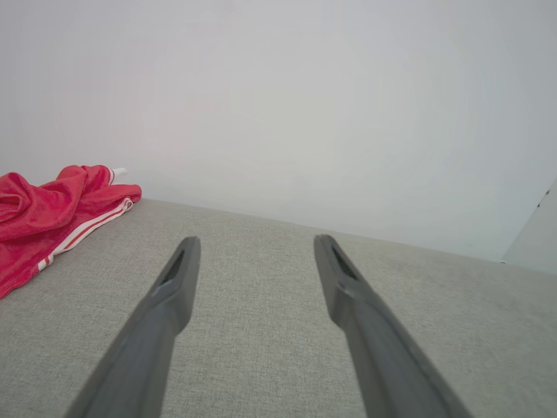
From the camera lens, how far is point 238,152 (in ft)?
1.894

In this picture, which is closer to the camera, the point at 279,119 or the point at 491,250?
the point at 279,119

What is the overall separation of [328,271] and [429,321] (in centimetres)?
30.0

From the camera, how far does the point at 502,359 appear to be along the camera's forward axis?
0.982 feet

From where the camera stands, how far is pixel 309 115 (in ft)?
1.841

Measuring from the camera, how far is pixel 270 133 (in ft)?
1.864

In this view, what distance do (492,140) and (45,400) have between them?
81.5 cm

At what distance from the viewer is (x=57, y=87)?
487 mm

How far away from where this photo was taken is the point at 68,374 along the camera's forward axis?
0.201 metres

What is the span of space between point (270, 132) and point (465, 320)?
43.0 centimetres

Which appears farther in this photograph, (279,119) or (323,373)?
(279,119)

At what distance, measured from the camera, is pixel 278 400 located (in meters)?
0.221

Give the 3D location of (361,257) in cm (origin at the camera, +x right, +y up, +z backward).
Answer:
(11.7, -6.9, -41.8)

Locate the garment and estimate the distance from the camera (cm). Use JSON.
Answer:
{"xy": [4, 231], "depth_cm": 25.7}

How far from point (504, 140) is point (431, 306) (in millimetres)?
494

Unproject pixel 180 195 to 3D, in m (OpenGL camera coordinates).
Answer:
(-0.214, 0.030, -0.604)

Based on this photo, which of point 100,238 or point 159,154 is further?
point 159,154

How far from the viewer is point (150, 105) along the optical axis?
0.519 meters
